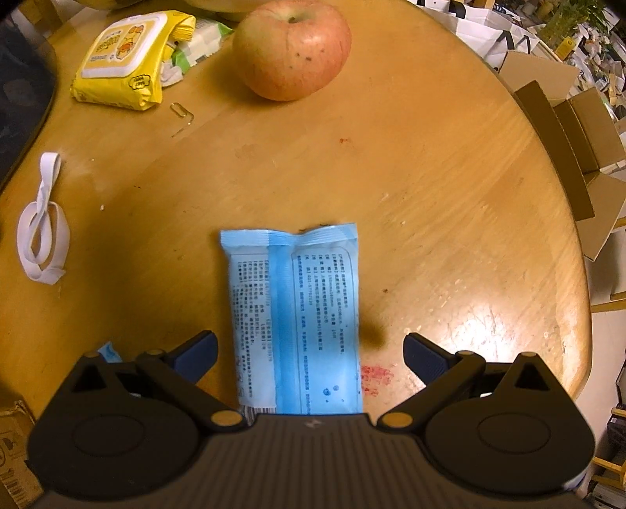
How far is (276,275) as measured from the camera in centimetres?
14.8

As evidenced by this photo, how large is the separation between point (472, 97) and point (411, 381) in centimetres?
24.1

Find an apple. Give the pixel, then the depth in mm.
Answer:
(292, 47), 126 mm

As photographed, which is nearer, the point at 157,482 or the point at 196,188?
the point at 157,482

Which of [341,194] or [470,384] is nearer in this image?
[470,384]

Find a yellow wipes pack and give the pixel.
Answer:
[125,59]

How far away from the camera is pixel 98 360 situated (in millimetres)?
72

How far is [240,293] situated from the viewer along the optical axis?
0.149 m

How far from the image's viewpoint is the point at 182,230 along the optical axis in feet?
0.563

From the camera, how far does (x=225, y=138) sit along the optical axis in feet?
0.597

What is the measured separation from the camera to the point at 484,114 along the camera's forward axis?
19.7 centimetres

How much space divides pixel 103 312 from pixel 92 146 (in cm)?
14.0

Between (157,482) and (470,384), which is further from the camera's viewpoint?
(470,384)

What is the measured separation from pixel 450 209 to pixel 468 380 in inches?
5.54

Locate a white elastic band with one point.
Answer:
(41, 231)

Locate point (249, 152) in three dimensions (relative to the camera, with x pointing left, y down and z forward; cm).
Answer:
(4.0, -7.5, 18.1)

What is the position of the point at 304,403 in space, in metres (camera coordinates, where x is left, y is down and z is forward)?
(0.003, 0.070, 0.137)

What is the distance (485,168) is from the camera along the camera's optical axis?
0.189 m

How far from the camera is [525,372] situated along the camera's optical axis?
0.071 m

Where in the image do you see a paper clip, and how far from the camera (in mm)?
[182, 110], 184 mm

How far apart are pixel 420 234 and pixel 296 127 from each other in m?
0.110
